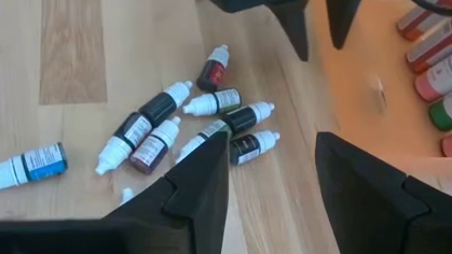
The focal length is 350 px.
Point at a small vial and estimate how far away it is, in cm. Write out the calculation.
Location: (38, 164)
Edge pixels: (16, 156), (25, 183)
Span in pixels = √((25 - 16)² + (183 - 156)²) = 28 px
Physical span ≈ 1.7 cm
Depth = focal length · physical span / span in pixels = 350 · 1.7 / 28 = 21.2 cm
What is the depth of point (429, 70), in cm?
39.1
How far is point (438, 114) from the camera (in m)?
0.376
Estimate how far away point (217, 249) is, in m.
0.083
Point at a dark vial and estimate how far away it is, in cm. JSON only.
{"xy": [215, 66], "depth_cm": 29.7}
